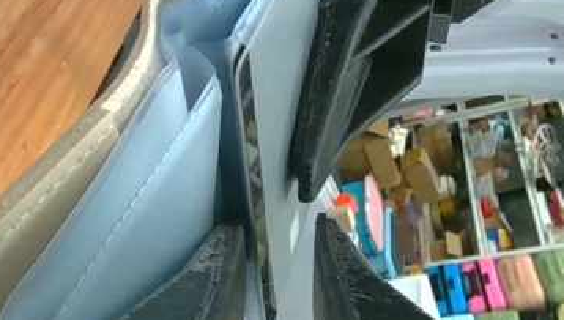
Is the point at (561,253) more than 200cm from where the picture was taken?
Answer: Yes
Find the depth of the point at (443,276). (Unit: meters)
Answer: 4.436m
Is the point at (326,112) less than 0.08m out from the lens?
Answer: No
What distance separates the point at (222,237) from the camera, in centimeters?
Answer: 12.5cm
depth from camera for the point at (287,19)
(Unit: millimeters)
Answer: 139mm
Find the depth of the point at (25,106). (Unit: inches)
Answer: 15.0in
